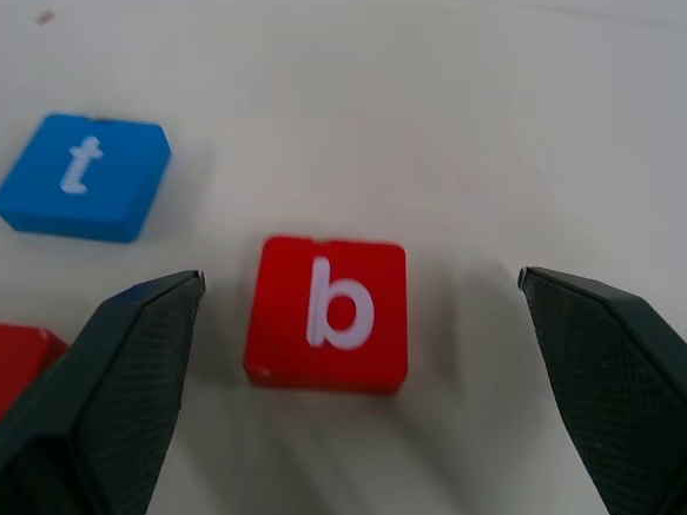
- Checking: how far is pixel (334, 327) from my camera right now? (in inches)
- Approximately 3.9 in.
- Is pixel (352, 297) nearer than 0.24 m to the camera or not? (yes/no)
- Yes.
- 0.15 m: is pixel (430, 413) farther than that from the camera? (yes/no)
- No.
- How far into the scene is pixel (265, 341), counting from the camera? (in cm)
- Approximately 9.7 cm.
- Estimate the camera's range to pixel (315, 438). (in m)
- Approximately 0.097 m.
